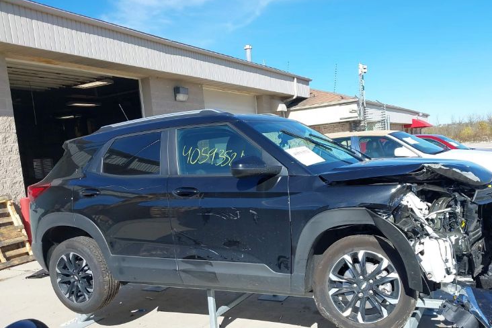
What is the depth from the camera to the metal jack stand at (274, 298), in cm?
545.3
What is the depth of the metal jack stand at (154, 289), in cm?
617.6
